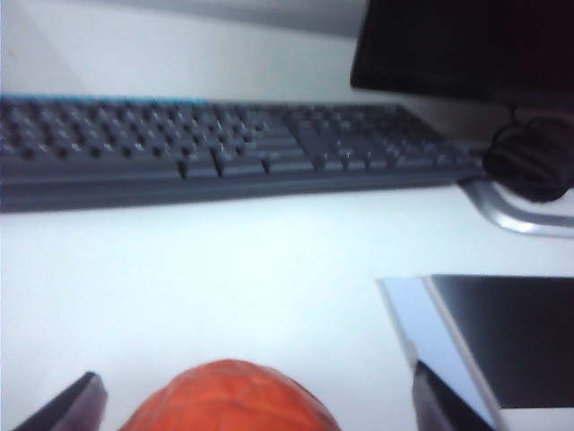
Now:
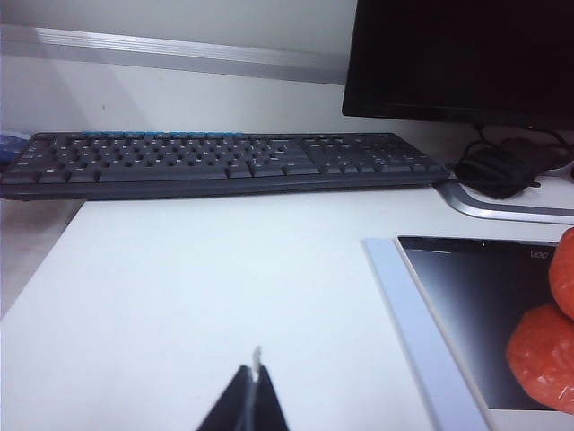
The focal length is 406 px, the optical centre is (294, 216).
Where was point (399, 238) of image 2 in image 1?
[433, 278]
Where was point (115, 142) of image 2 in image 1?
[14, 112]
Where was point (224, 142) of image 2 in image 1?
[179, 114]
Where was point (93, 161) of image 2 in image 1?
out of view
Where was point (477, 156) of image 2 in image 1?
[514, 145]
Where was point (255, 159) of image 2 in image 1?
[223, 145]
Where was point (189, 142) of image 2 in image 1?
[128, 114]
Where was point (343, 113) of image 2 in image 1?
[353, 82]
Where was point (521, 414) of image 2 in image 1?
out of view
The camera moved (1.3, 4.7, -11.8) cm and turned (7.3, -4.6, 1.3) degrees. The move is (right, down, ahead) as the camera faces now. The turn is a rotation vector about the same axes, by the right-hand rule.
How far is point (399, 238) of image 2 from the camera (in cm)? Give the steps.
In image 1: (433, 278)
Lens distortion: small
With the camera's turn undone = (433, 278) rotated by (-7.3, 4.6, -1.3) degrees = (477, 331)
Parallax in y = 331 - 238 = 93 px
Pixels from centre = 331 - 216 = 115 px
Depth = (focal length * move down - pixels from centre * move ahead) / parallax = (406 * 4.7 - 115 * (-11.8)) / 93 = (1908.2 - (-1357)) / 93 = 3265.2 / 93 = 35.1 cm
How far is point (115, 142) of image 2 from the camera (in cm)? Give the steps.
In image 1: (14, 112)
Lens distortion: small
With the camera's turn undone = (14, 112) rotated by (-7.3, 4.6, -1.3) degrees = (64, 175)
Parallax in x = 64 - 115 = -51 px
Pixels from centre = 64 - 294 = -230 px
Depth = (focal length * move right - pixels from centre * move ahead) / parallax = (406 * 1.3 - (-230) * (-11.8)) / (-51) = (527.8 - 2714) / (-51) = -2186.2 / (-51) = 42.9 cm
